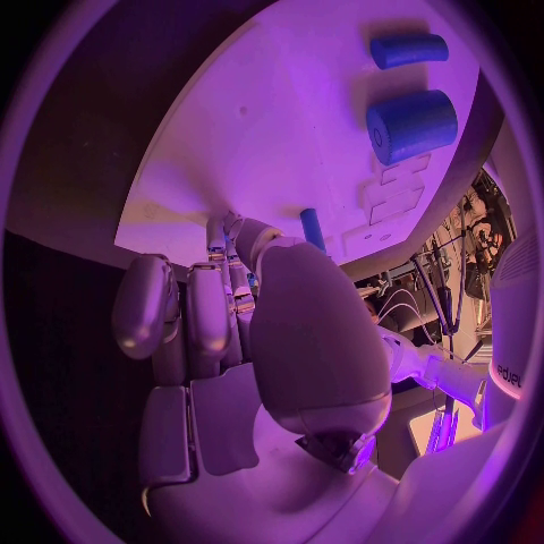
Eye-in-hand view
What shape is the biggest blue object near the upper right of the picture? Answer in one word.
Cylinder

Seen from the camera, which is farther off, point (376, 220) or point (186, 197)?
point (376, 220)

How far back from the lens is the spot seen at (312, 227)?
around 14.0 cm

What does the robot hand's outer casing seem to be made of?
It seems to be made of smooth, hard plastic or metal.

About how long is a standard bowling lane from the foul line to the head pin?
About 60 feet (18 metres)

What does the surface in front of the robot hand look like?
It is a smooth, pale board or tabletop that looks purple under the lighting.

